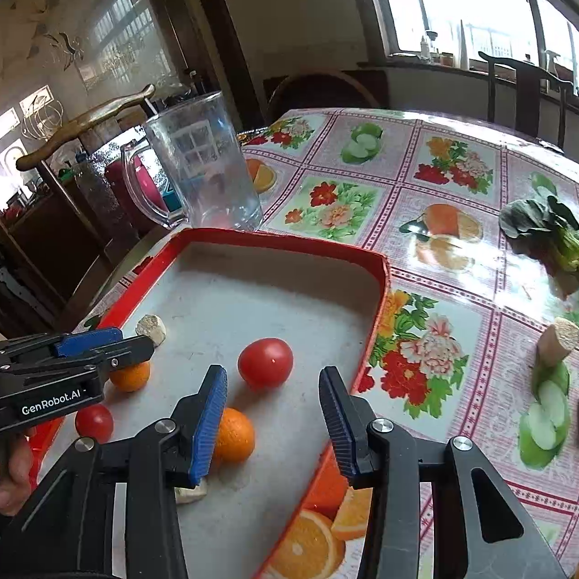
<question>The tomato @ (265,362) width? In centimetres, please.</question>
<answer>3.4 cm.</answer>
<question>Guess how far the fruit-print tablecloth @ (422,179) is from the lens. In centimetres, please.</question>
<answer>25.7 cm.</answer>
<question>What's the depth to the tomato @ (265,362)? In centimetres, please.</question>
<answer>15.6 cm.</answer>
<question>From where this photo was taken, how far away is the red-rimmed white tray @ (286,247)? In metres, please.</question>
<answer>0.227 m.</answer>
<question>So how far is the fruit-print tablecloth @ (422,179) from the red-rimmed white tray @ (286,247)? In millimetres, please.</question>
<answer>182 mm.</answer>
